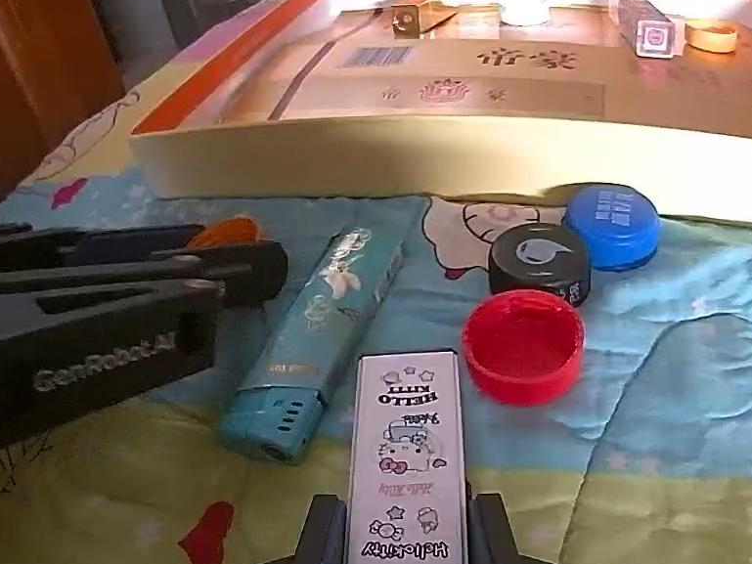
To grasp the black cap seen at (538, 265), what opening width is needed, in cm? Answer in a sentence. To grasp the black cap seen at (538, 265), the gripper must open about 2.9 cm.
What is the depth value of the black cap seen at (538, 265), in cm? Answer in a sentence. Along the camera's viewing axis, the black cap seen at (538, 265) is 16.2 cm out.
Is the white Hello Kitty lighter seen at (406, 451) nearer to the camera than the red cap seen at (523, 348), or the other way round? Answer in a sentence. Weighing the red cap seen at (523, 348) against the white Hello Kitty lighter seen at (406, 451) for camera distance, the nearer is the white Hello Kitty lighter.
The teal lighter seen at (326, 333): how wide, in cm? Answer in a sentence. The teal lighter seen at (326, 333) has a width of 2.3 cm.
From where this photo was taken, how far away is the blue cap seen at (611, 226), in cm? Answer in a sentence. From the look of it, the blue cap seen at (611, 226) is 16.7 cm from the camera.
